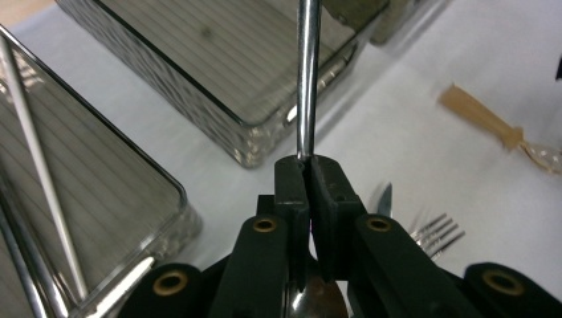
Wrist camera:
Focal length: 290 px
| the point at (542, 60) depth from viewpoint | 12.1 inches |
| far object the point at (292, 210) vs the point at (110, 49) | The point at (110, 49) |
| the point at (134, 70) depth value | 9.8 inches |
